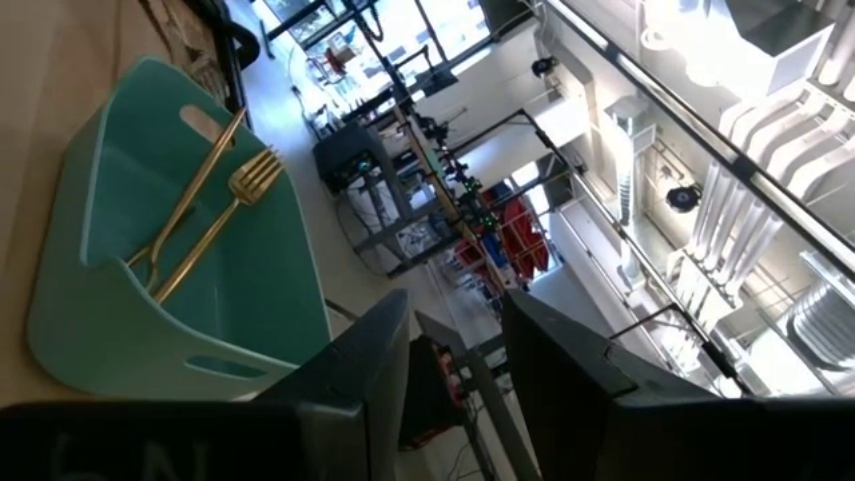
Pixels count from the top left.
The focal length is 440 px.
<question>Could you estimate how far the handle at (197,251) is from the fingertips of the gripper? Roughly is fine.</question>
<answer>about 23 cm</answer>
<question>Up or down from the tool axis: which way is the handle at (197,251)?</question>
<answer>down</answer>
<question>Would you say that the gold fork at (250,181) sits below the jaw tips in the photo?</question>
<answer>no</answer>
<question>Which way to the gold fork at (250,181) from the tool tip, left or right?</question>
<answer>left</answer>
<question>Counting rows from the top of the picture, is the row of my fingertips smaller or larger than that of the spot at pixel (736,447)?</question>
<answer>smaller</answer>
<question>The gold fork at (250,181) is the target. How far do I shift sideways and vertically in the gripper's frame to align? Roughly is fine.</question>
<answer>left 15 cm, then down 2 cm</answer>
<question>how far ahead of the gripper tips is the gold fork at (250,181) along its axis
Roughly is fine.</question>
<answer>about 24 cm</answer>
